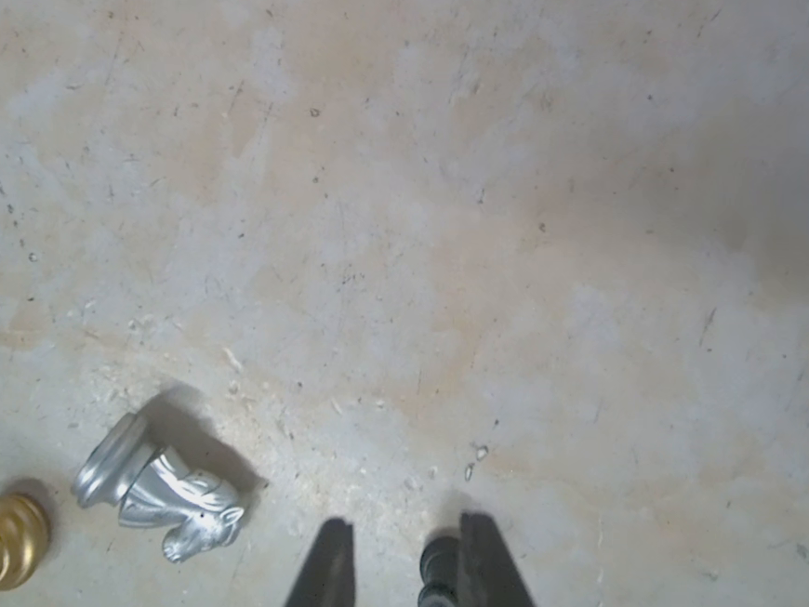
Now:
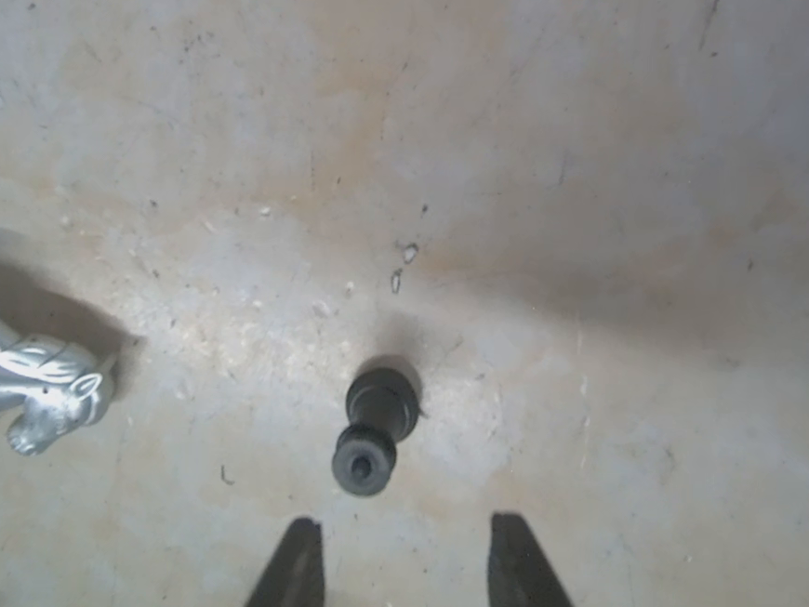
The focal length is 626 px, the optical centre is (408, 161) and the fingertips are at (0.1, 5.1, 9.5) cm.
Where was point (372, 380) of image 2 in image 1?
[442, 546]
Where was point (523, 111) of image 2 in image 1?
[574, 365]
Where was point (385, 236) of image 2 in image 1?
[465, 437]
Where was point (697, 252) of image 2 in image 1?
[690, 488]
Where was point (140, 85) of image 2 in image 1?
[306, 301]
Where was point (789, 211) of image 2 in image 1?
[758, 469]
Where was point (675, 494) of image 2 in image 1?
out of view
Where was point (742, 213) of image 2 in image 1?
[724, 464]
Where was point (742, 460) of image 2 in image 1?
out of view
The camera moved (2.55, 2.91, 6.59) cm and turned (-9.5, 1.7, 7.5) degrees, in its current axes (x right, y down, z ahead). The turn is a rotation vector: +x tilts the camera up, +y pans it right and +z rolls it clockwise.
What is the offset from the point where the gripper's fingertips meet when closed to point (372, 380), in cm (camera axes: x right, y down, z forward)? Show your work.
Same point in image 1: (442, 546)
Lens distortion: small
With the camera's turn undone = (442, 546) rotated by (9.5, -1.7, -7.5) degrees = (461, 409)
Shift in x = 461 - 372 = 89 px
Pixels from centre = 461 - 408 = 53 px
Depth = (focal length × move right - pixels from centre × move ahead) / shift = (626 × 2.55 - 53 × 6.59) / 89 = (1596.3 - 349.27) / 89 = 1247.03 / 89 = 14.0 cm
Right of the camera ≈ -0.8 cm
Down from the camera ≈ 4.6 cm
Offset = (right, down, depth) - fingertips = (-0.8, 4.6, 14.0) - (0.1, 5.1, 9.5) = (-0.9, -0.5, 4.5) cm
Between the fingers? no
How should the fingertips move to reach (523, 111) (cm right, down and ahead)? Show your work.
Same point in image 1: (574, 365)
Lens distortion: small, but non-square pixels can throw off triangulation
Depth by eye ≈ 13.3 cm
Right of the camera = (x - centre x) × depth / focal length = (523 - 408) × 13.3 / 626 = 2.4 cm
Down from the camera = (y - centre y) × depth / focal length = (111 - 161) × 13.3 / 626 = -1.1 cm
Offset = (right, down, depth) - fingertips = (2.4, -1.1, 13.3) - (0.1, 5.1, 9.5) = (2.3, -6.2, 3.8) cm
Between the fingers? no
